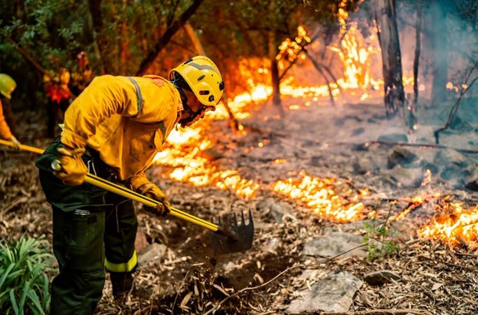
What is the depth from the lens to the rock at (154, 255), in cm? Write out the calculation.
Edge pixels: (139, 264), (164, 244)
True size across the line of sight ≈ 36.8 cm
Size in the image = √((164 − 139)² + (264 − 244)²) = 32 px
Focal length ≈ 430 px
Depth = focal length × true size / size in the image = 430 × 36.8 / 32 = 494.5 cm
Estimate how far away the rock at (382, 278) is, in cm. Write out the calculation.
Edge pixels: (363, 280), (399, 275)
True size across the line of sight ≈ 32.3 cm
Size in the image = √((399 − 363)² + (280 − 275)²) = 36 px
Depth = focal length × true size / size in the image = 430 × 32.3 / 36 = 385.8 cm
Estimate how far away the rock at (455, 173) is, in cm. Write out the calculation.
Edge pixels: (440, 175), (467, 171)
True size across the line of sight ≈ 35.1 cm
Size in the image = √((467 − 440)² + (175 − 171)²) = 27 px
Depth = focal length × true size / size in the image = 430 × 35.1 / 27 = 559.0 cm
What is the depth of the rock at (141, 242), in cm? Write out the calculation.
Edge pixels: (139, 230), (139, 252)
True size across the line of sight ≈ 25.6 cm
Size in the image = 252 − 230 = 22 px
Depth = focal length × true size / size in the image = 430 × 25.6 / 22 = 500.4 cm
